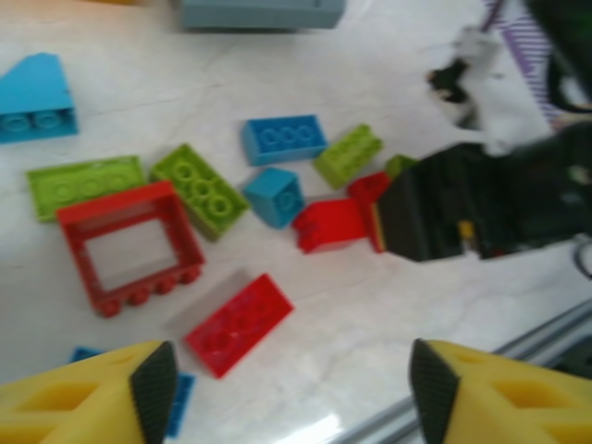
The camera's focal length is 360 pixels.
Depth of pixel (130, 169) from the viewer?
23.8 centimeters, roughly.
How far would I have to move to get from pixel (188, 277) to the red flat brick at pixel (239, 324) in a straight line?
Just about 4.2 centimeters.
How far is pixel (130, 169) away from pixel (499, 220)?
roughly 22.7 centimeters
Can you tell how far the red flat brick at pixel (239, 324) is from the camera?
The red flat brick at pixel (239, 324) sits about 22.1 centimeters away.
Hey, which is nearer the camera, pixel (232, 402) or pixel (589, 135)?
Pixel (589, 135), I think.
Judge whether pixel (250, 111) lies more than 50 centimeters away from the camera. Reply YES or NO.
NO
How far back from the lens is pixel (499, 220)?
Maybe 19.7 centimeters.
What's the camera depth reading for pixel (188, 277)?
Approximately 21.9 centimeters.
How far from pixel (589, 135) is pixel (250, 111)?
~22.8 centimeters
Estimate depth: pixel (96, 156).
Looks like 24.2 centimeters.
